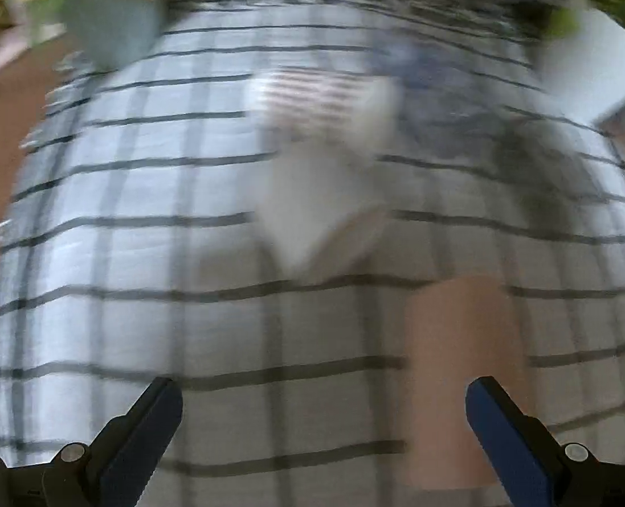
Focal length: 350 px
Prompt: Need depth of pixel (602,347) from the camera. Round it.
Response: Approximately 21 centimetres

Prompt: Distance of pixel (298,206) from the lens? Round it.
Response: Approximately 18 centimetres

Prompt: Camera-to-pixel (590,216) range? Round it.
Response: Approximately 27 centimetres

Prompt: In three-dimensional space, how far apart are pixel (602,347) and pixel (564,79)? Round it.
Response: Approximately 31 centimetres

Prompt: Need depth of pixel (564,79) from the camera. Round it.
Response: Approximately 30 centimetres

Prompt: What's the distance from my viewpoint to pixel (264,236)? Round it.
Response: Approximately 23 centimetres

